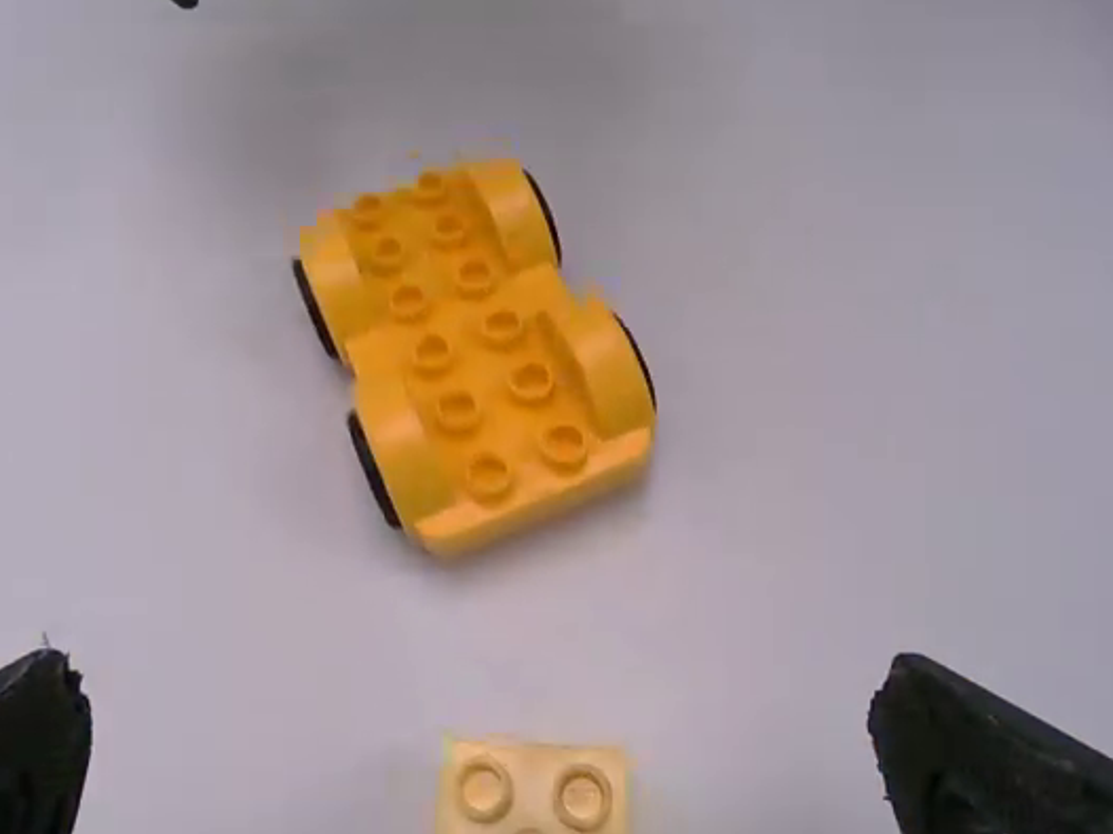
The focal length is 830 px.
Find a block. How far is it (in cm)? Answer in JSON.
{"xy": [533, 818], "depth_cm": 13.5}
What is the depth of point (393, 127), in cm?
26.0
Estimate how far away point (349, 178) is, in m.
0.251
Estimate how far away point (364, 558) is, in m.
0.187
